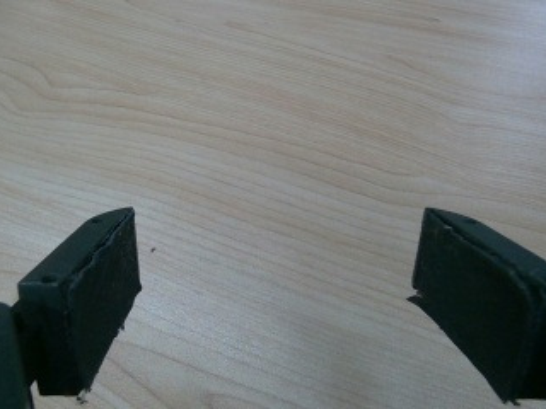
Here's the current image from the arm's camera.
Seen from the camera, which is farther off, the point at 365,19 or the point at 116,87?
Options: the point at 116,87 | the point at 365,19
the point at 365,19
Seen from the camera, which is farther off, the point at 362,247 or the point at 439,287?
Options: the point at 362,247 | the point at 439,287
the point at 362,247
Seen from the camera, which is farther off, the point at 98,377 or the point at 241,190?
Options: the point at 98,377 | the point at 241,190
the point at 241,190
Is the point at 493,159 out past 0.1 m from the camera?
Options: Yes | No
Yes
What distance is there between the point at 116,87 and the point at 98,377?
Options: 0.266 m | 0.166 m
0.166 m
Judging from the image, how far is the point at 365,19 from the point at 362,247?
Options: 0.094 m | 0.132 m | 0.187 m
0.187 m
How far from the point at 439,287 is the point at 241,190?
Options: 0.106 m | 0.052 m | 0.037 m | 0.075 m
0.106 m
